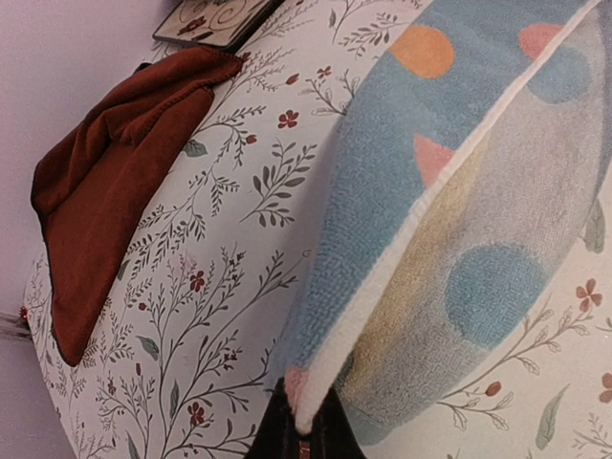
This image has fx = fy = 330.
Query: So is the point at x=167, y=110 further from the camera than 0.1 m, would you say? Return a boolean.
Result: True
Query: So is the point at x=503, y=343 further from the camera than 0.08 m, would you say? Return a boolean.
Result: True
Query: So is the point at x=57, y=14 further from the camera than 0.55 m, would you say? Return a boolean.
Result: False
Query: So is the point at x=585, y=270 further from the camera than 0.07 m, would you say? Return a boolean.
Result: True
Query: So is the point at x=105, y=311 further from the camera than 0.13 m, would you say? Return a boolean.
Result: True
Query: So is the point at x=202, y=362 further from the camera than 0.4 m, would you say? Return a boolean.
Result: False
